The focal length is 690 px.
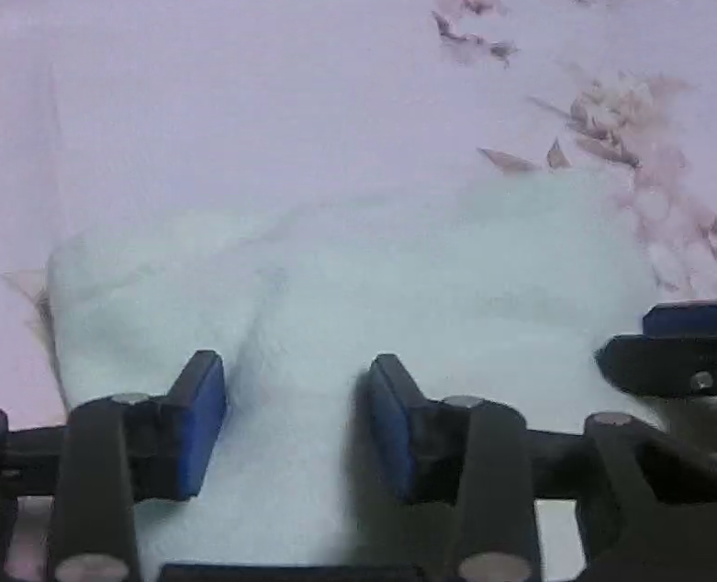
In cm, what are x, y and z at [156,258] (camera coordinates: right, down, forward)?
(-5.1, -0.8, 16.8)

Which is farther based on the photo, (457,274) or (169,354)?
(457,274)

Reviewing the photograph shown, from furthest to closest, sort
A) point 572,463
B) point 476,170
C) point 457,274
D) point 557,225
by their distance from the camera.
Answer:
point 476,170 > point 557,225 > point 457,274 > point 572,463

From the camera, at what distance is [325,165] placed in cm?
22.1

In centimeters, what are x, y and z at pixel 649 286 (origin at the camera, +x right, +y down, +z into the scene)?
(10.2, 0.0, 22.3)

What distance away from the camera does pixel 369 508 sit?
143 mm

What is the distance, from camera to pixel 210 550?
128 mm

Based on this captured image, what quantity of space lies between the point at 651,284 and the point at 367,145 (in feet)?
0.370

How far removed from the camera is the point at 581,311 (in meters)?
0.201

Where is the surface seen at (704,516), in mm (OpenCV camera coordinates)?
(41, 28, 71)

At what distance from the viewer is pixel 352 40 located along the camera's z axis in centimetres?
28.1

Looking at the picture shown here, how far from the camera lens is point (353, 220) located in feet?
0.642

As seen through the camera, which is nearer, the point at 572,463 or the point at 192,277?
the point at 572,463

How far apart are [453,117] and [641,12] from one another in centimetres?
26.2

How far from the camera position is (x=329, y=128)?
0.235 metres

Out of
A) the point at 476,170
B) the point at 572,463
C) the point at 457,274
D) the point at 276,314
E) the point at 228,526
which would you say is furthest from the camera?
the point at 476,170

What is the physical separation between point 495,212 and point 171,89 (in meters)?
0.117

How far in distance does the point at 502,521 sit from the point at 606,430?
3.3cm

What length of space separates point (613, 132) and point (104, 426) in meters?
0.277

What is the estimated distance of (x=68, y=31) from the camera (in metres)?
0.225

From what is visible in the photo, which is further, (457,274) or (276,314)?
(457,274)

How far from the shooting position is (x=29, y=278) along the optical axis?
157mm

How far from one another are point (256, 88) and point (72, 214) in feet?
0.302
